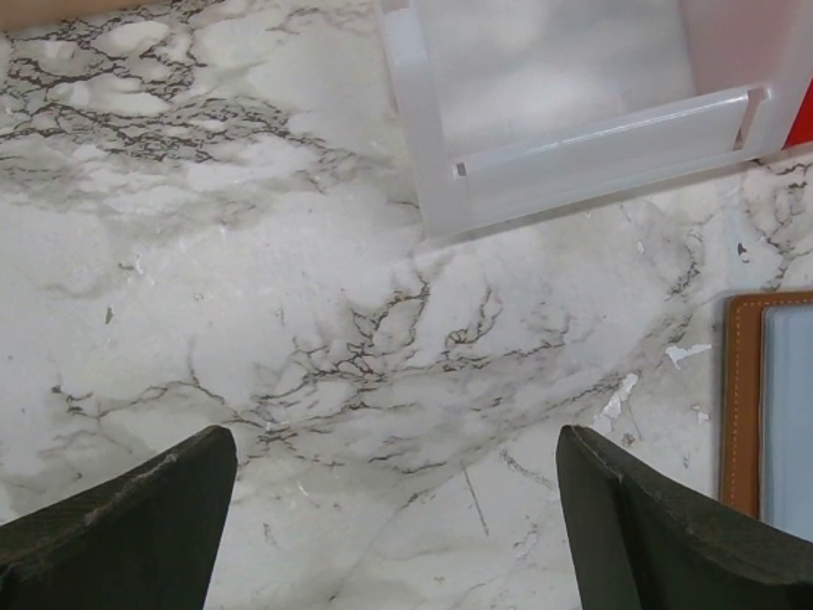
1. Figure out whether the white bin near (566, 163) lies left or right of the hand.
right
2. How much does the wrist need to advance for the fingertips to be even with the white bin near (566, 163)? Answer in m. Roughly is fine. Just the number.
0.09
